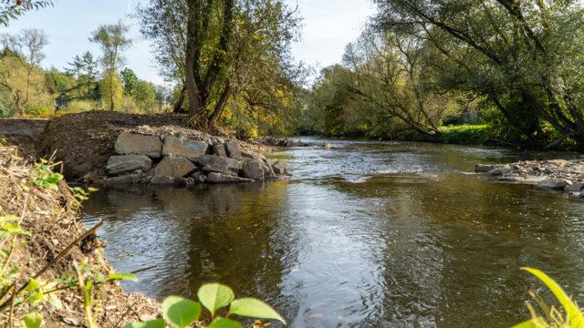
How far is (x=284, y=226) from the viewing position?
6445 mm

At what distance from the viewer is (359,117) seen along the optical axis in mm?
36969

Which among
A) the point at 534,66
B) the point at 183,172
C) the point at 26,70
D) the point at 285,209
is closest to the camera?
the point at 285,209

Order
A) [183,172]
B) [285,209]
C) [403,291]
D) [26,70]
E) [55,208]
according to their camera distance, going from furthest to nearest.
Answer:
[26,70]
[183,172]
[285,209]
[403,291]
[55,208]

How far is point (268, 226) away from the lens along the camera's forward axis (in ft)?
21.2

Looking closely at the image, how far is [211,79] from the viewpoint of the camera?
17.8 meters

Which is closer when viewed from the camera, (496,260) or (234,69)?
(496,260)

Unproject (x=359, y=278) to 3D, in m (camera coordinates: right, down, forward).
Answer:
(0.82, 1.38, 4.20)

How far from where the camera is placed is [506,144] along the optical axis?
24.1m

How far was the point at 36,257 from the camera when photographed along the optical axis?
2197 mm

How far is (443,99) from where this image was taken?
29922 mm

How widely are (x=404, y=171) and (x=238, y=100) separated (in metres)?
10.0

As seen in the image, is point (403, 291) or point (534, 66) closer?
point (403, 291)

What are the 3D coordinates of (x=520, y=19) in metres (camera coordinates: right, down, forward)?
(11.22, -7.10, 17.14)

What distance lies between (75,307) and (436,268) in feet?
12.9

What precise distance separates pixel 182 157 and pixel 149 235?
19.9 feet

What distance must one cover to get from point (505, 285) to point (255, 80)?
14879 mm

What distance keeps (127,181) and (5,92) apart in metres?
42.8

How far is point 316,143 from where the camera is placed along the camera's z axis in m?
31.5

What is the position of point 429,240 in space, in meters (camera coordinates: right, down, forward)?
(2.17, 1.20, 5.51)

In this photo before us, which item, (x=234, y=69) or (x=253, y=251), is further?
(x=234, y=69)

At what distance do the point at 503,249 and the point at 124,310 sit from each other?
496 cm

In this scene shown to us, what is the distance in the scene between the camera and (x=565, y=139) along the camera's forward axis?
2008cm
